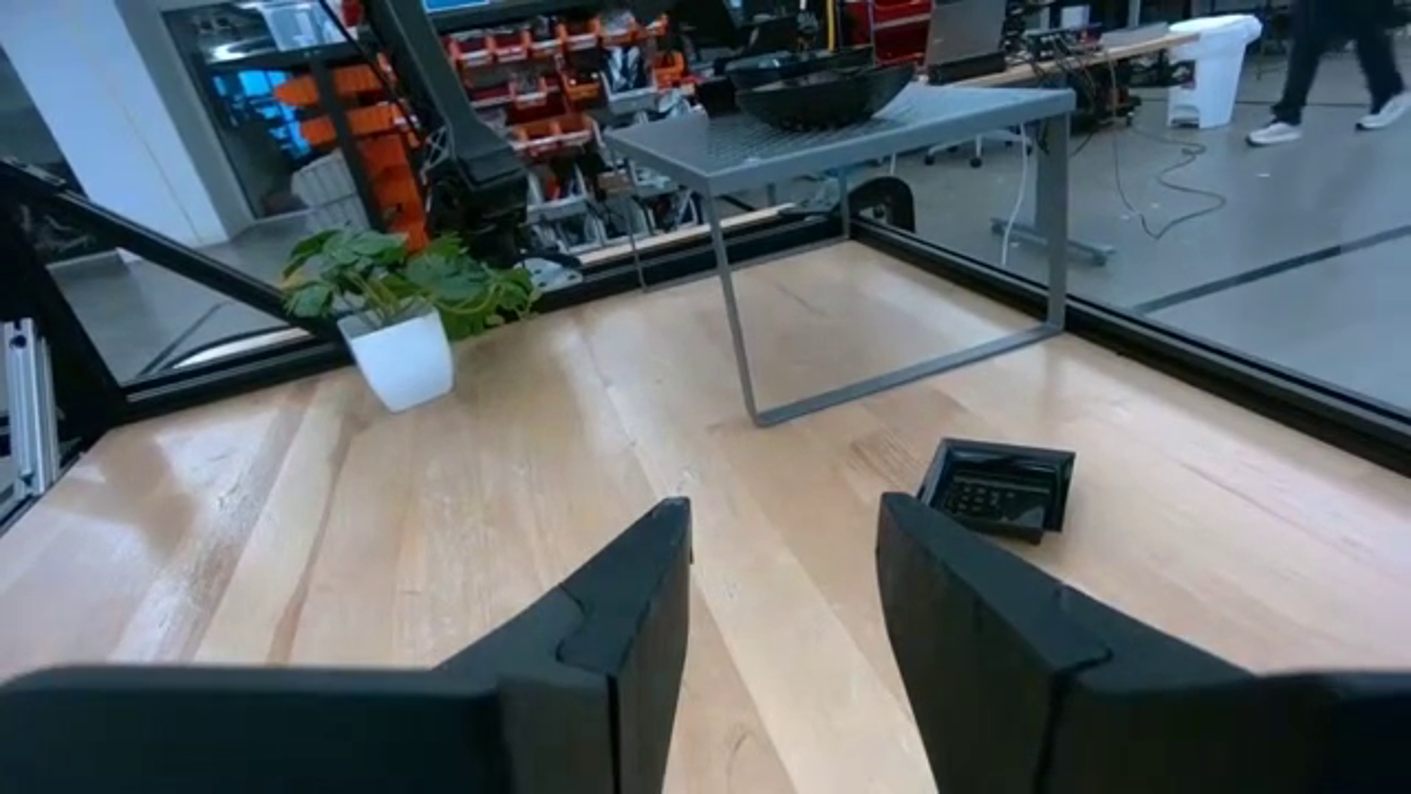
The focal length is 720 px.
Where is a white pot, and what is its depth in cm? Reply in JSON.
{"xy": [400, 351], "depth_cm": 53.0}
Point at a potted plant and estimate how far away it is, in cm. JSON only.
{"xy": [424, 298], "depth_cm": 53.5}
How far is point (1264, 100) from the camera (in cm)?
417.8
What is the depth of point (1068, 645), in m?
0.061
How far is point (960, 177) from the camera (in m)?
4.021
